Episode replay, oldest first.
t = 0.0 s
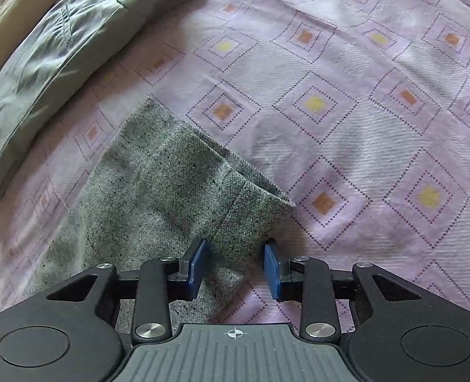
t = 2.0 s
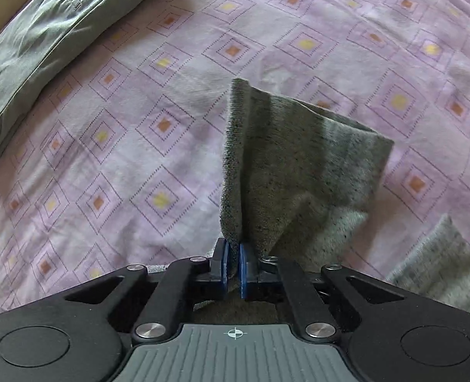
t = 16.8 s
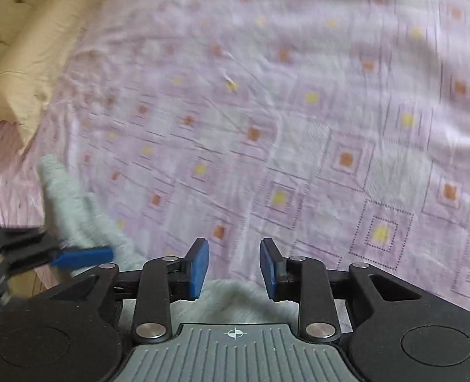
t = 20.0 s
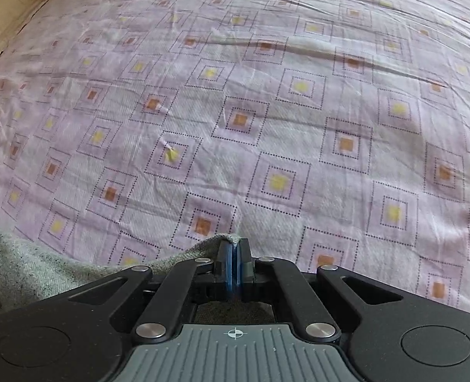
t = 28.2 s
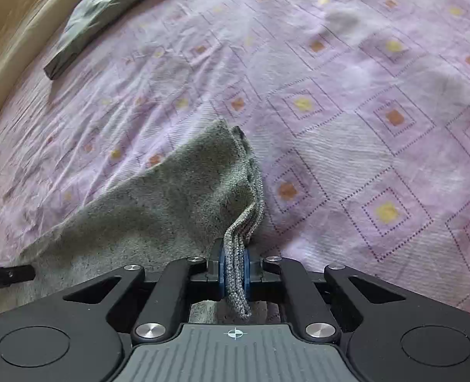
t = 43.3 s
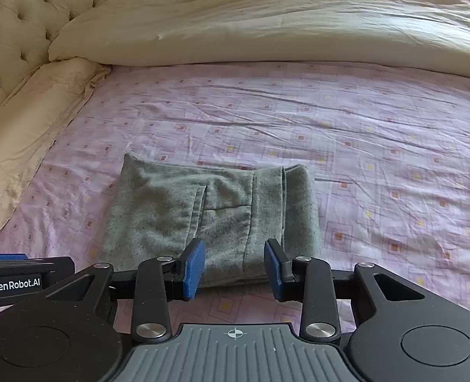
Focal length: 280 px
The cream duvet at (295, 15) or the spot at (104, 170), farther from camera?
cream duvet at (295, 15)

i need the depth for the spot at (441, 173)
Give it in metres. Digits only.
0.384

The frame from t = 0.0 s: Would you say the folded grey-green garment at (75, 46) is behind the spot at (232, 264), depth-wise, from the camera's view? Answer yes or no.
Yes.

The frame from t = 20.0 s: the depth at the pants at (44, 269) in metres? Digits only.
0.152

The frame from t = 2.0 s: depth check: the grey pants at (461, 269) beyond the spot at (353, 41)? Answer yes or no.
No.

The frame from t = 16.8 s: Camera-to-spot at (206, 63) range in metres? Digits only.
0.299

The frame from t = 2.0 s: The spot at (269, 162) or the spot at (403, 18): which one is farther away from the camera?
spot at (403, 18)

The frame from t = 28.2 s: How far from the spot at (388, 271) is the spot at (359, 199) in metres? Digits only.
0.042

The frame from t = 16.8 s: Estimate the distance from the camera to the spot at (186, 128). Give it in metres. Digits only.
0.289

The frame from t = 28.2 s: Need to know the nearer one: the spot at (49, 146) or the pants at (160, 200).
pants at (160, 200)

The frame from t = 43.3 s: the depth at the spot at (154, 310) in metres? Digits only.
0.066

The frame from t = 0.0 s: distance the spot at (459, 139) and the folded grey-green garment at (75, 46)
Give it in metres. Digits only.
0.325

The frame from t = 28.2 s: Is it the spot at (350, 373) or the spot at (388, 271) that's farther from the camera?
spot at (388, 271)

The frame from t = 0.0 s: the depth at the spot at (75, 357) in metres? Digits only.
0.045

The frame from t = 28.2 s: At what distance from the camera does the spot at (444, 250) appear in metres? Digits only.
0.119

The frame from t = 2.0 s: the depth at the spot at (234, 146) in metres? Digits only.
0.131

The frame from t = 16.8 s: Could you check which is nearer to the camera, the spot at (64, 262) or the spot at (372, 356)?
spot at (372, 356)

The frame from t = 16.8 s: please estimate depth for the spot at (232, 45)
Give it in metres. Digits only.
0.286

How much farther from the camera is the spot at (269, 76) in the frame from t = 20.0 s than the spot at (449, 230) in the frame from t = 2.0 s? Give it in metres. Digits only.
0.087

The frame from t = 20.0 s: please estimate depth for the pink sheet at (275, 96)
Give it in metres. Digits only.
0.221

